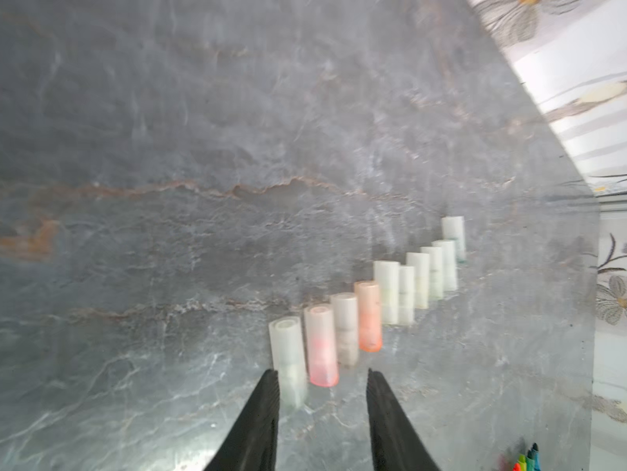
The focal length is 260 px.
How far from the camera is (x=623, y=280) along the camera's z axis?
0.557m

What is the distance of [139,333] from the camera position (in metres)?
0.103

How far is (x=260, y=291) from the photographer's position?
129 mm

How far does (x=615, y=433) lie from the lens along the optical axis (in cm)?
52.5

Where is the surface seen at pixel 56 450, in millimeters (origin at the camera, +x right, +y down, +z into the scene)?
(-84, 66, 91)

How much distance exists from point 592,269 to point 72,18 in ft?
2.550

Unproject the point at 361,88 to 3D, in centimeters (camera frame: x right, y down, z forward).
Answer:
(3.1, -8.7, 16.5)

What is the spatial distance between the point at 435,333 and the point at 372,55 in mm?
197

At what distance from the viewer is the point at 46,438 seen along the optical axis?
0.090 meters

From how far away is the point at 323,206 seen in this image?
0.487 ft

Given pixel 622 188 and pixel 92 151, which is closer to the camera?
pixel 92 151

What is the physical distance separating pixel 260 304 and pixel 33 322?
2.97 inches

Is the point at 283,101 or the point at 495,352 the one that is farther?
the point at 495,352

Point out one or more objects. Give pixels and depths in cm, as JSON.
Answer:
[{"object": "caps", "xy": [367, 314], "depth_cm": 15.1}]

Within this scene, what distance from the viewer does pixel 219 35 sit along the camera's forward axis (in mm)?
118

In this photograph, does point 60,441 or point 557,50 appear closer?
point 60,441

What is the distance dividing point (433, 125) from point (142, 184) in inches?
7.95

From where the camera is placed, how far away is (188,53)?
112mm
